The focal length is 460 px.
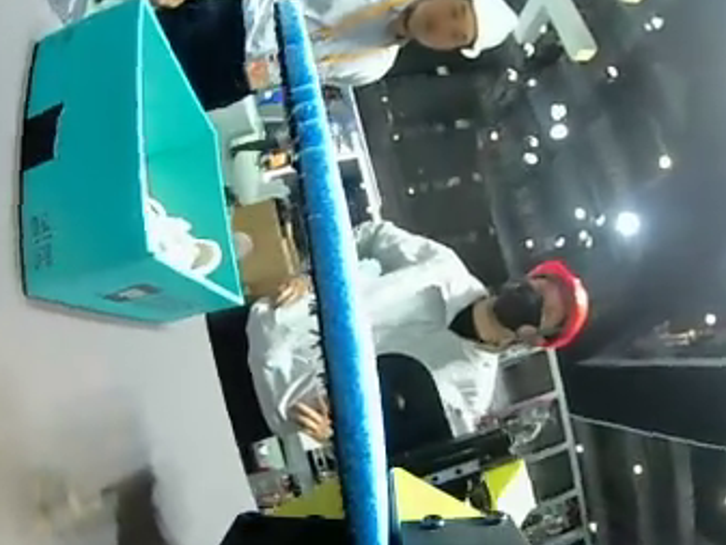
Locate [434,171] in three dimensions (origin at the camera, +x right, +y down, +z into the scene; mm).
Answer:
(1063, -1552, 6783)

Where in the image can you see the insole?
[330, 287]

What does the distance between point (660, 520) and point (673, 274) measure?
3.513 metres

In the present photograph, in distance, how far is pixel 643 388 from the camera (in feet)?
14.825

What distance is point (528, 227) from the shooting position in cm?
673.7

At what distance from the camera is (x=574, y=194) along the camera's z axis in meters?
5.807

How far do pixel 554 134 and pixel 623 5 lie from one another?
7.391 ft

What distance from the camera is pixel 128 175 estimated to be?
350mm

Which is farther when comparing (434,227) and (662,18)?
(434,227)

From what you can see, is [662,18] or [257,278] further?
[662,18]

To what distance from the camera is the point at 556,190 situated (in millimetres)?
6140

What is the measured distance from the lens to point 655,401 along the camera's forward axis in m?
4.300

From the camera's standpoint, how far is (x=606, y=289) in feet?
17.720

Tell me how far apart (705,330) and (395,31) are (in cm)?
468.4

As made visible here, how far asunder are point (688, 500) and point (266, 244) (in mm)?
5800

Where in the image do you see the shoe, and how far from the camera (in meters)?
(171, 240), 0.509 meters

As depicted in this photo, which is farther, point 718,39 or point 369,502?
point 718,39

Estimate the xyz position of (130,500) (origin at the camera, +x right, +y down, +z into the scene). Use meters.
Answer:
(-0.263, 0.244, 0.410)

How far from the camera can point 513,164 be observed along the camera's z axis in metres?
6.837
